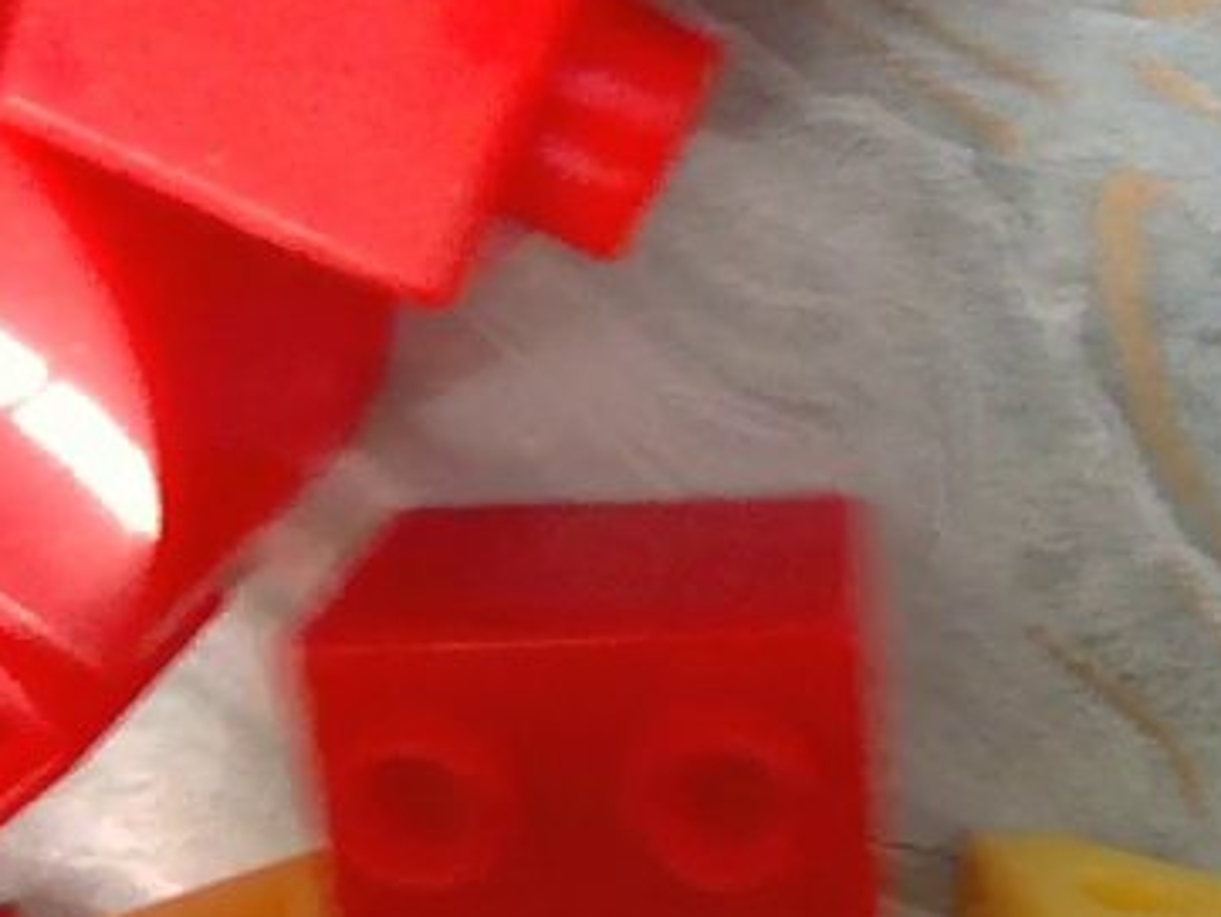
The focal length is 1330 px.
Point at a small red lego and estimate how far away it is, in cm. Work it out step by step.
Position in the image: (590, 715)
Endpoints: (335, 872), (869, 849)
Size in pixels = √((869 − 335)² + (872 − 849)²) = 534 px
Actual size ≈ 3.0 cm
Depth = focal length × actual size / size in pixels = 1330 × 3.0 / 534 = 7.5 cm
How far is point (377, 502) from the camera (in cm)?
8.8
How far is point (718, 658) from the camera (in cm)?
6.8
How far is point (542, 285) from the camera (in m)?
0.082
